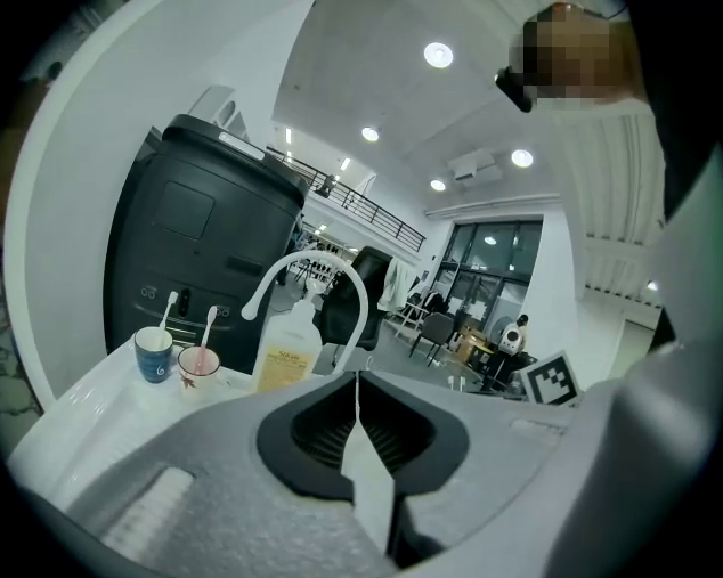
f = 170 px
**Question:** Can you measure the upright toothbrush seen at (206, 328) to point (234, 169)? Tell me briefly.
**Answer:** Approximately 1.4 feet.

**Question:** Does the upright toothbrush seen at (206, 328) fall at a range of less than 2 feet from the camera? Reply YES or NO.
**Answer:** YES

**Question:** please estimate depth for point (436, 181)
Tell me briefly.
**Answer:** It's 16.1 feet away.

